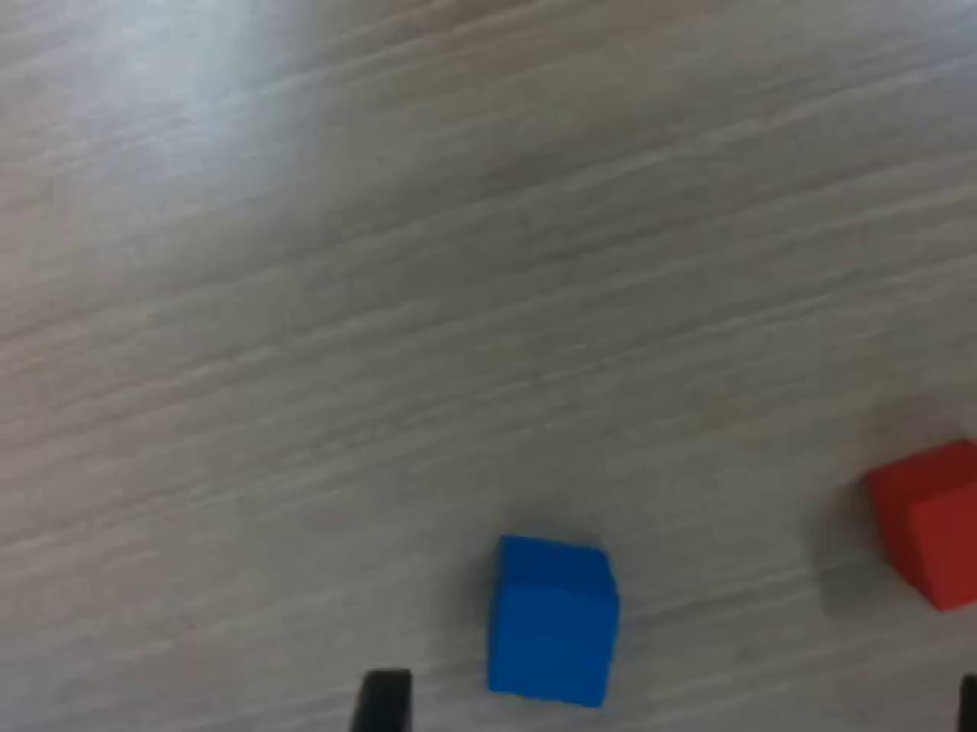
Operator: Slicing the image top to bottom at a point between the blue cube at (557, 606) and the red cube at (924, 494), would the blue cube at (557, 606) be in the right or left half?
Robot: left
Operator: Counting sideways only, which of the red cube at (924, 494) or the blue cube at (557, 606) sits farther from the right side of the frame?
Robot: the blue cube
